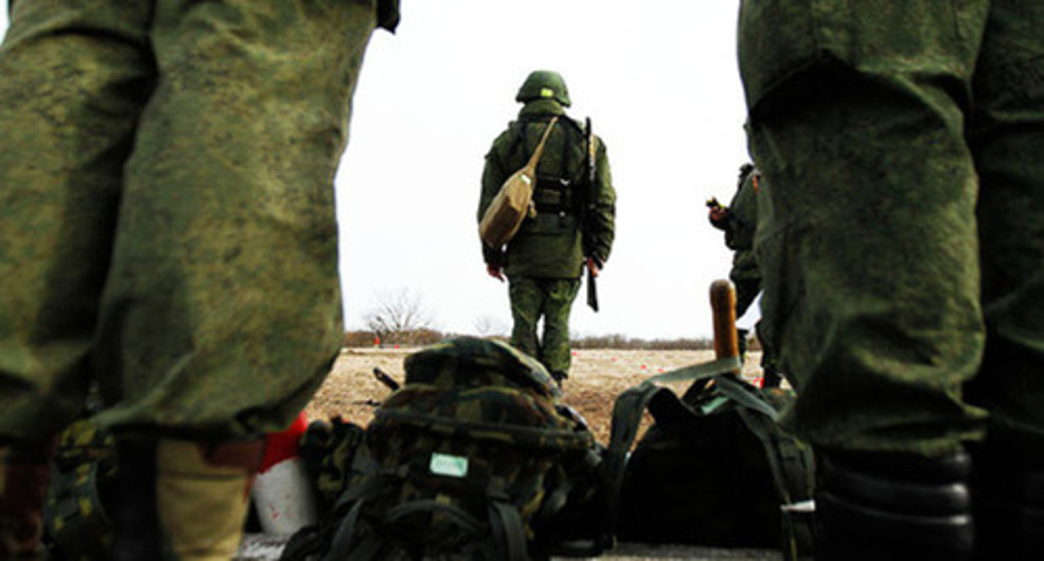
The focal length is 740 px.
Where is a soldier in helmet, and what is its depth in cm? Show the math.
Position in the image: (554, 217)
Endpoints: (550, 71), (554, 376)
Size in the image = sqrt((554 - 550)**2 + (376 - 71)**2) = 305 px
Physical size ~ 160.3 cm
Distance from the camera = focal length * physical size / size in the image = 740 * 160.3 / 305 = 388.9 cm
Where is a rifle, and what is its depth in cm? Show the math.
Position in the image: (589, 217)
Endpoints: (589, 117), (596, 311)
Size in the image = sqrt((596 - 589)**2 + (311 - 117)**2) = 194 px
Physical size ~ 104.1 cm
Distance from the camera = focal length * physical size / size in the image = 740 * 104.1 / 194 = 397.1 cm
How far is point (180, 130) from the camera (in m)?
1.193
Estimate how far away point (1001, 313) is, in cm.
126.9
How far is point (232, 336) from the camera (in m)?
1.162
